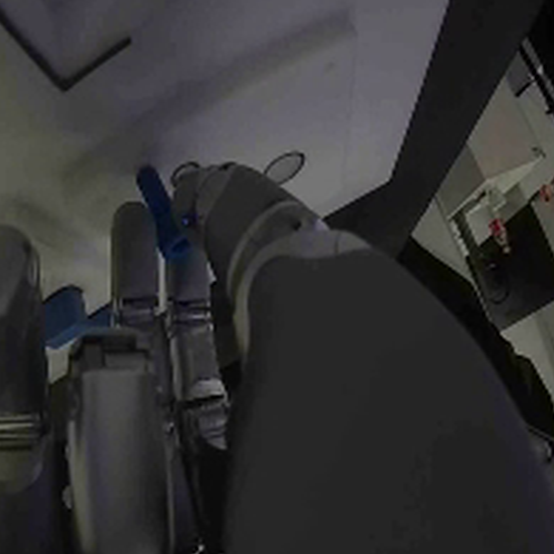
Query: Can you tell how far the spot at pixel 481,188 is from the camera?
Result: about 1243mm
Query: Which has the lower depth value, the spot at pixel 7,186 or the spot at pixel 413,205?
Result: the spot at pixel 7,186
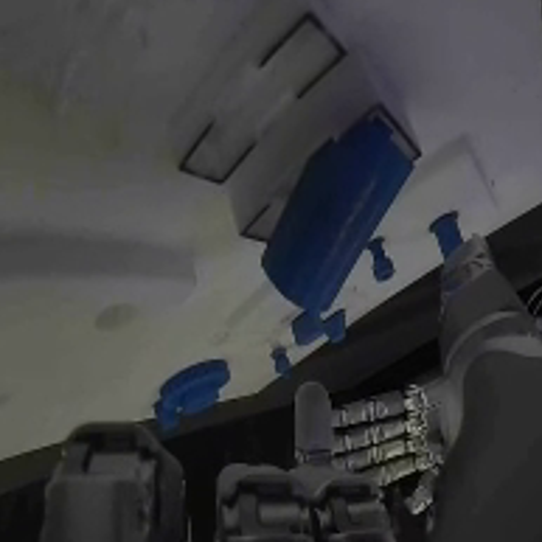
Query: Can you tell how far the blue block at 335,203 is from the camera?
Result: about 129mm
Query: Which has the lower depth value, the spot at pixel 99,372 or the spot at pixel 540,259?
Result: the spot at pixel 99,372
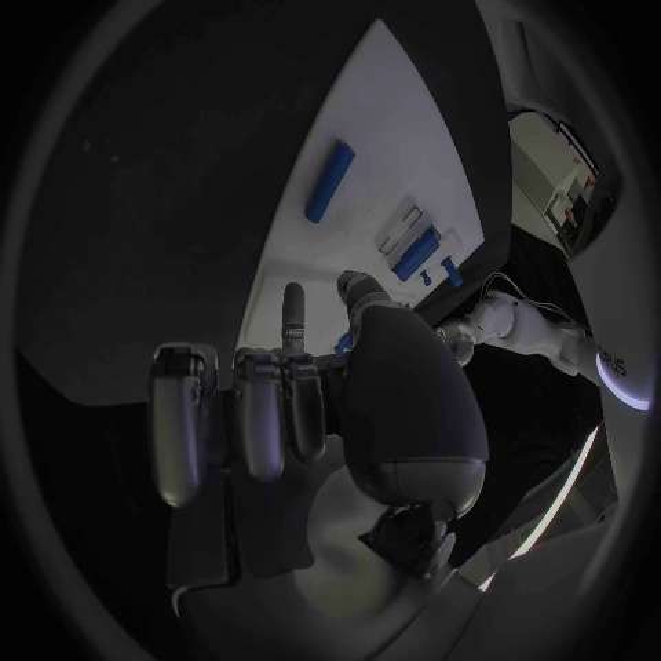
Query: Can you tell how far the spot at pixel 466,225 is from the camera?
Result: about 219mm
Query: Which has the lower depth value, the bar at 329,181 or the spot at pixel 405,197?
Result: the bar at 329,181
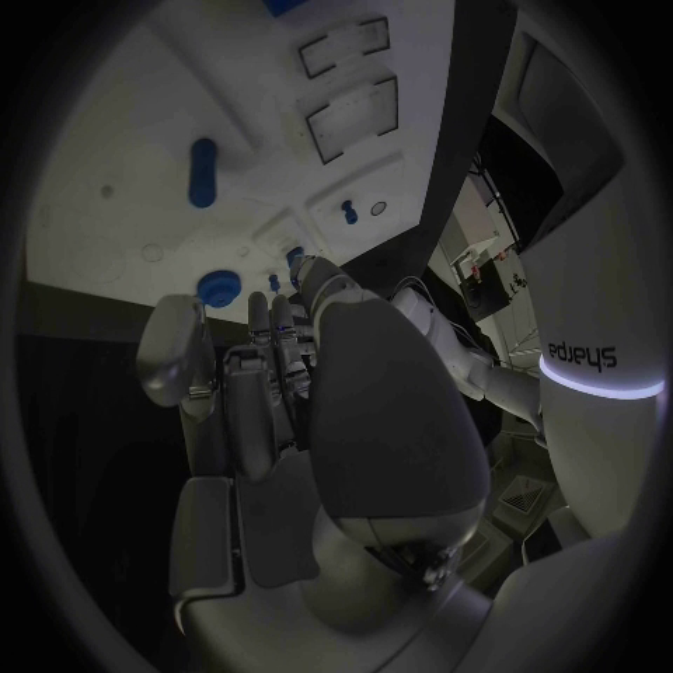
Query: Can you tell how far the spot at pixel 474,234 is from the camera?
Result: about 1052mm
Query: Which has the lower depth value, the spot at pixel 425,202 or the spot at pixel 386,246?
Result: the spot at pixel 425,202
